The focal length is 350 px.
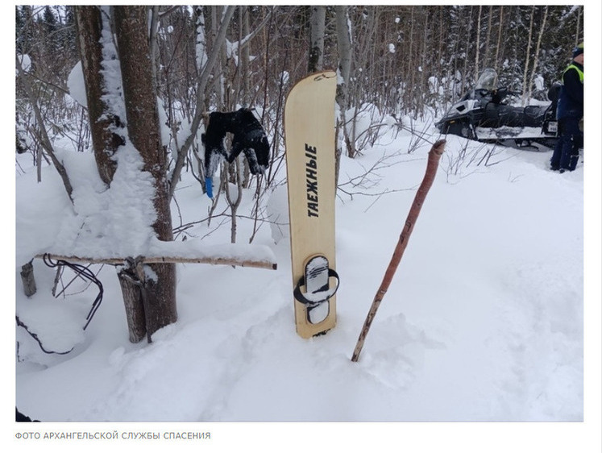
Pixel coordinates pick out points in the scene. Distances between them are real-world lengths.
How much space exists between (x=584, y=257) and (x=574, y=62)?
3.64 m

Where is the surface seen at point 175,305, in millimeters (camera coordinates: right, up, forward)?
(-632, -395, 1770)

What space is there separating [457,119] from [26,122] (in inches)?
251

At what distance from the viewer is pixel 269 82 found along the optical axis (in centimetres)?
407

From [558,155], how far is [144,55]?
17.6 ft

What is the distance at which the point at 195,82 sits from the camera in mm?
2801

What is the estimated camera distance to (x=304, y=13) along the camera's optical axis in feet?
13.8

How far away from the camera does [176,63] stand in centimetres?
351

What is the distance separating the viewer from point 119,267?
159cm

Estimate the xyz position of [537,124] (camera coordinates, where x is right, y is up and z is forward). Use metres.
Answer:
(3.77, 1.62, 5.60)

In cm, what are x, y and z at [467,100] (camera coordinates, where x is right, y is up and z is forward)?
(301, 228, 636)

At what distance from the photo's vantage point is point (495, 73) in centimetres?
752

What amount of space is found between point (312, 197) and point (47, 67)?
3665 millimetres

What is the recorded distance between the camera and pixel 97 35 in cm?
132

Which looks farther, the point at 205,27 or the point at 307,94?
the point at 205,27

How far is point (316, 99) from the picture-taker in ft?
4.69

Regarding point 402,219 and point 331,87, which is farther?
point 402,219

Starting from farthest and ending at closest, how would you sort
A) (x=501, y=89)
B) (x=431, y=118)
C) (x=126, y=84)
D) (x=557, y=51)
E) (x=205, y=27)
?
1. (x=557, y=51)
2. (x=431, y=118)
3. (x=501, y=89)
4. (x=205, y=27)
5. (x=126, y=84)

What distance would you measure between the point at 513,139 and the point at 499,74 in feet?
30.5

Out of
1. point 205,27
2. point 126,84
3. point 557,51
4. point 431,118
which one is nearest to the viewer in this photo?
point 126,84

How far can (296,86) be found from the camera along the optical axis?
4.43ft

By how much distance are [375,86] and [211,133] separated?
7.66m

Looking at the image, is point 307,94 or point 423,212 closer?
point 307,94
